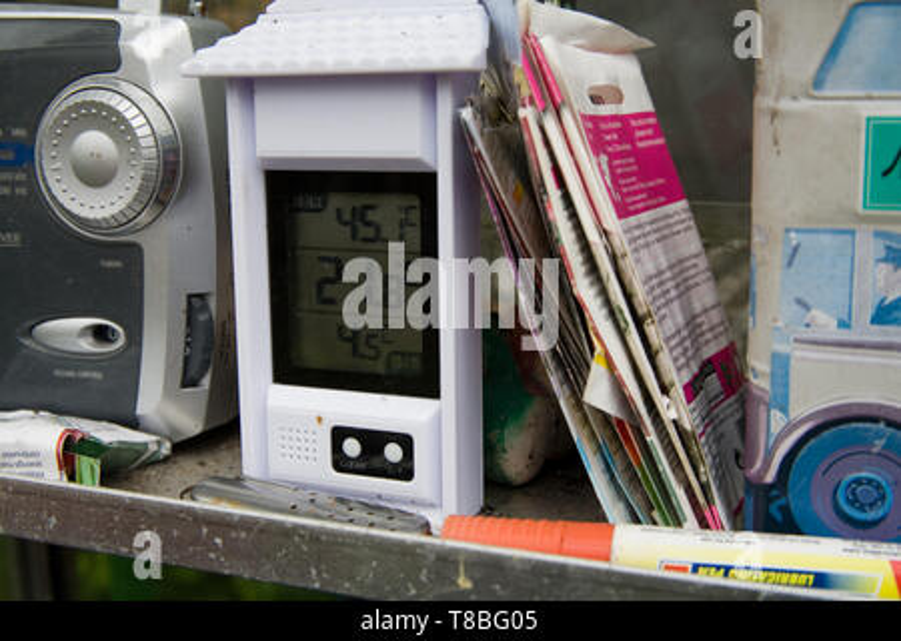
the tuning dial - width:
5.3 centimetres.
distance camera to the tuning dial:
52.3 centimetres.
